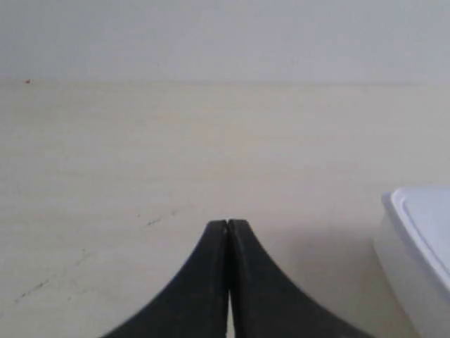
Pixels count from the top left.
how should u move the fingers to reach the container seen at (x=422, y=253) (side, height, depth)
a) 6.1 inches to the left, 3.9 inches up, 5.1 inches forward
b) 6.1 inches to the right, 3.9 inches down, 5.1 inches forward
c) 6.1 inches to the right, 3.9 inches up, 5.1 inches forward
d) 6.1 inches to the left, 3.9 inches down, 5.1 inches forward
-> b
